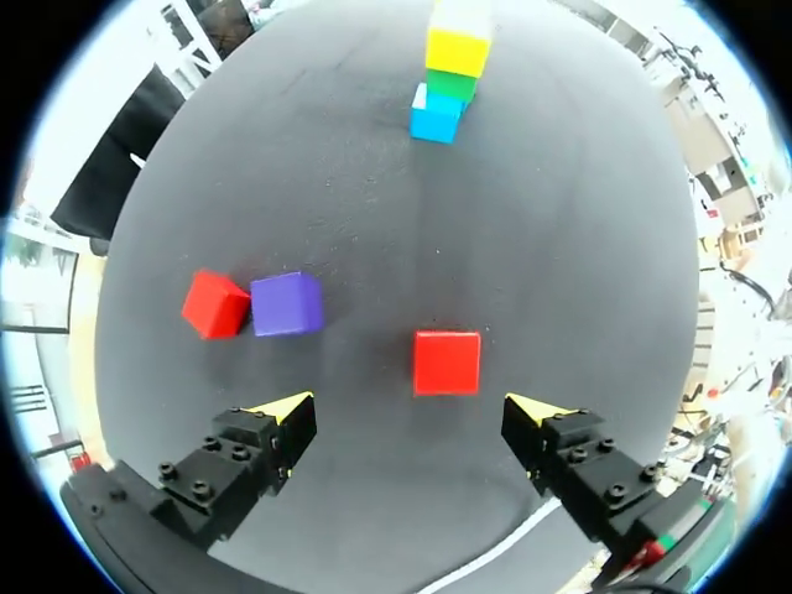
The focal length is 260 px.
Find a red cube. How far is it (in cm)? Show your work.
Location: (447, 364)
Endpoints: (412, 363), (479, 363)
Apparent span = 479 - 412 = 67 px
True span ~ 3.2 cm
Distance from the camera = focal length * true span / apparent span = 260 * 3.2 / 67 = 12.4 cm
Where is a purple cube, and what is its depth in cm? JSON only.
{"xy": [287, 302], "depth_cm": 11.8}
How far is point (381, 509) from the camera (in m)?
0.138
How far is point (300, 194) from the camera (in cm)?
15.2
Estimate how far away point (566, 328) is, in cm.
15.0
